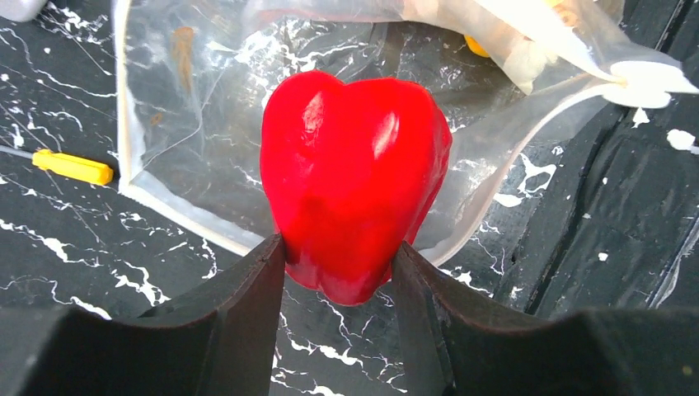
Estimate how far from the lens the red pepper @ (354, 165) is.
about 111 mm
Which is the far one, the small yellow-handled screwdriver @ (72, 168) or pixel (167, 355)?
the small yellow-handled screwdriver @ (72, 168)
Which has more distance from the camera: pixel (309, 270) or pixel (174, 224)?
pixel (174, 224)
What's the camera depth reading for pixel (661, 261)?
about 237 mm
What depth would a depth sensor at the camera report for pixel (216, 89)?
about 279 mm
